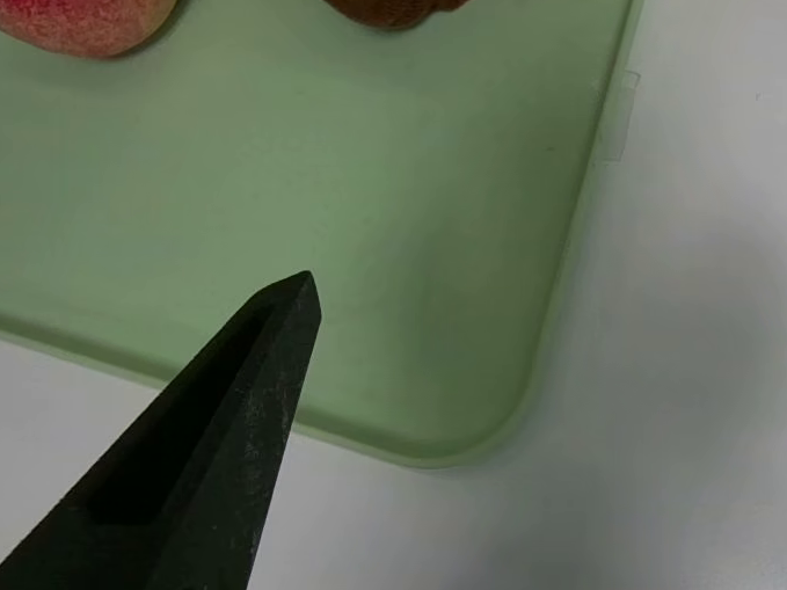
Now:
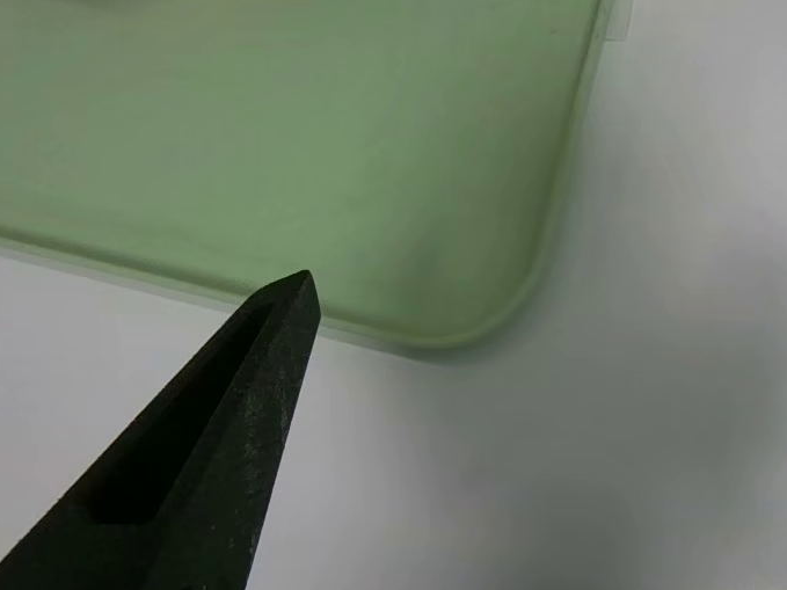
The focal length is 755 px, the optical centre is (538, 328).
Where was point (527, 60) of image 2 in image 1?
[525, 175]
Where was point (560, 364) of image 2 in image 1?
[551, 483]
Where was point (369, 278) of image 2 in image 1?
[366, 388]
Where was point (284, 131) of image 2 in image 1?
[284, 234]
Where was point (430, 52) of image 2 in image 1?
[429, 162]
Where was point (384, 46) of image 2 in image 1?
[383, 153]
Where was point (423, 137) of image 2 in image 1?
[421, 248]
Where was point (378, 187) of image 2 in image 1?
[376, 296]
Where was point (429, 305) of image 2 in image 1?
[425, 418]
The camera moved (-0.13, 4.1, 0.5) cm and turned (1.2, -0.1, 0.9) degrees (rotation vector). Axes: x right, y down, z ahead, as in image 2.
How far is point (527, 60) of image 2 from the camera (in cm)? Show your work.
Same point in image 1: (525, 175)
Lens distortion: small
Without the rotation = (525, 175) rotated by (-1.2, 0.1, -0.9) degrees = (524, 192)
Shift in y = 192 − 60 = 132 px
Pixels from centre = 192 − 328 = -136 px
Depth = (focal length × move down − pixels from centre × move ahead) ÷ shift = (755 × 4.1 − (-136) × 0.5) ÷ 132 = (3095.5 − (-68)) ÷ 132 = 3163.5 ÷ 132 = 24.0 cm
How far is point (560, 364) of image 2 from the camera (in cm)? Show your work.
Same point in image 1: (551, 483)
Lens distortion: small
Without the rotation = (551, 483) rotated by (-1.2, 0.1, -0.9) degrees = (555, 499)
Shift in y = 499 − 364 = 135 px
Pixels from centre = 499 − 328 = 171 px
Depth = (focal length × move down − pixels from centre × move ahead) ÷ shift = (755 × 4.1 − 171 × 0.5) ÷ 135 = (3095.5 − 85.5) ÷ 135 = 3010 ÷ 135 = 22.3 cm
